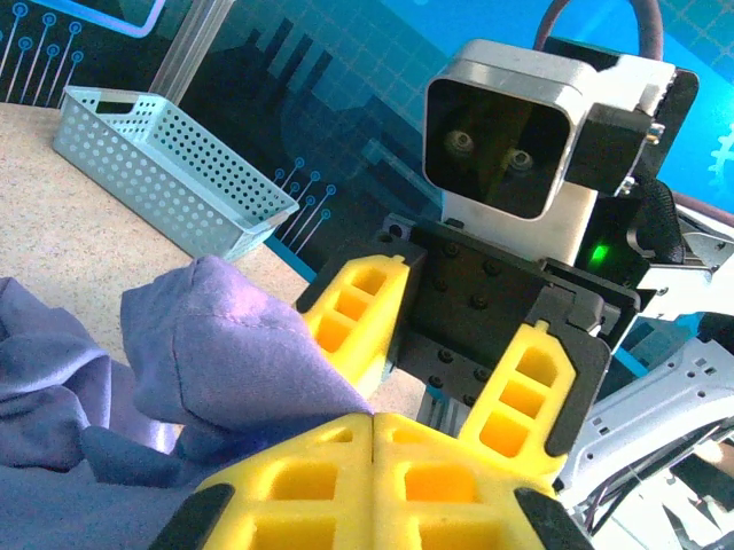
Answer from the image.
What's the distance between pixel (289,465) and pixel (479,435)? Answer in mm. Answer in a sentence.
Measured in 3D, the distance from pixel (289,465) to pixel (479,435) is 62 mm.
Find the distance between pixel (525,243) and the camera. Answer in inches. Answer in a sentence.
From where the picture was taken, pixel (525,243) is about 6.5 in away.
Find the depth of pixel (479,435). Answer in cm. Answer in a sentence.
The camera sees pixel (479,435) at a depth of 11.5 cm.
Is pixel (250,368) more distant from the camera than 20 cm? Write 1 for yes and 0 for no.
0
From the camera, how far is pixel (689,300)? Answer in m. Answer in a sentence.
The range from the camera to pixel (689,300) is 0.254 m.
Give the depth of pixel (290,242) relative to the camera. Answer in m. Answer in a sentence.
From the viewpoint of this photo, pixel (290,242) is 0.807 m away.
